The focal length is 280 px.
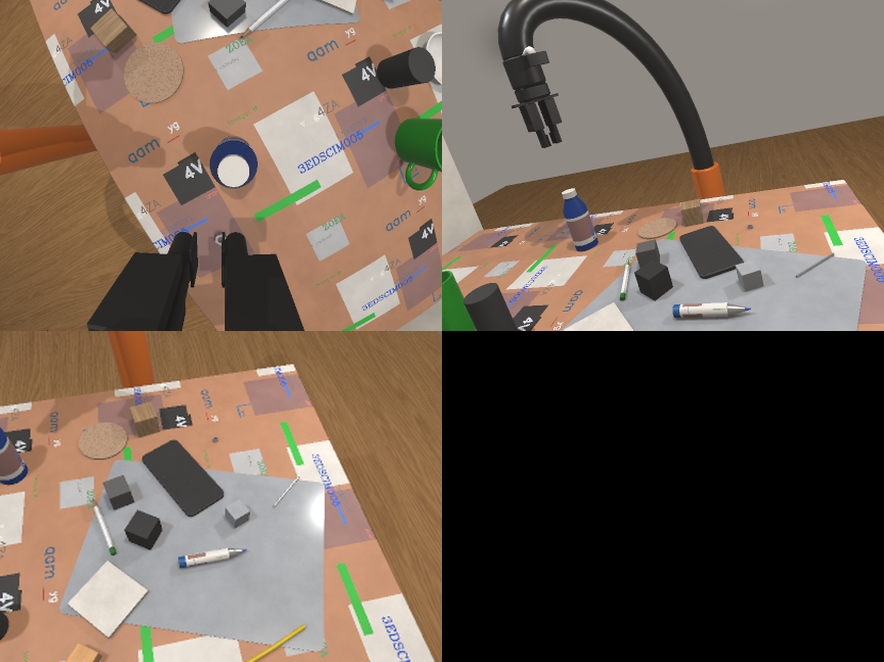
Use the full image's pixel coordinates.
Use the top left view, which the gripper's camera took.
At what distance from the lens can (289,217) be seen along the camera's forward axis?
0.412 meters

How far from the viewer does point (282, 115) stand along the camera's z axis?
0.389 meters

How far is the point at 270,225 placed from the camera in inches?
16.34

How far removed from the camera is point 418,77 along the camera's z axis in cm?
28.4

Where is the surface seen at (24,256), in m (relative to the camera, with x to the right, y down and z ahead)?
(-1.270, 0.589, 1.459)

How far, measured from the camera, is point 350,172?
1.303 feet

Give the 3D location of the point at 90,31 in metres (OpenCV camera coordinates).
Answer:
(-0.209, -0.213, 0.380)

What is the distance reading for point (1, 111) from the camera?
131.8cm

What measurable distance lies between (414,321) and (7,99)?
2011 millimetres

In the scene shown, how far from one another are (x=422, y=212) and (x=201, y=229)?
1.251ft

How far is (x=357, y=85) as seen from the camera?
37.6cm

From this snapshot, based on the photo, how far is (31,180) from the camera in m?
1.372

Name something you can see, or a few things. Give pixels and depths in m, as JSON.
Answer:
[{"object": "mug", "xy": [422, 147], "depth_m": 0.312}, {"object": "pencil", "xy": [269, 12], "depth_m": 0.357}, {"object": "block", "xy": [227, 6], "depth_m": 0.333}, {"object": "bottle", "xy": [233, 164], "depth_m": 0.264}, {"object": "cylinder", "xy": [407, 68], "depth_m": 0.289}, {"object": "coaster", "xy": [154, 73], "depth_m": 0.384}]
